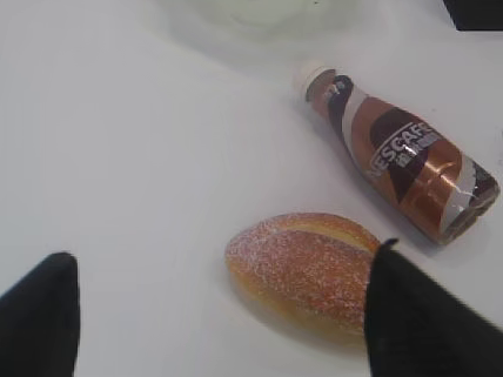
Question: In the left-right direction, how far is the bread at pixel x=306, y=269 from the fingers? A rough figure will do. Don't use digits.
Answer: five centimetres right

